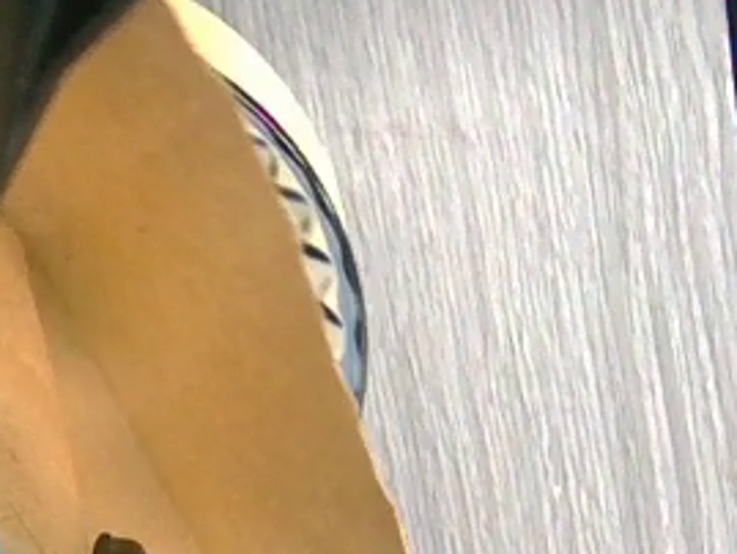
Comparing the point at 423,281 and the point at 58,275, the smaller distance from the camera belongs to the point at 58,275.
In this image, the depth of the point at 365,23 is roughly 31.2 cm.
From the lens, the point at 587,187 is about 32.9 cm away.
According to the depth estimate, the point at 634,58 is 32.7 cm from the camera.
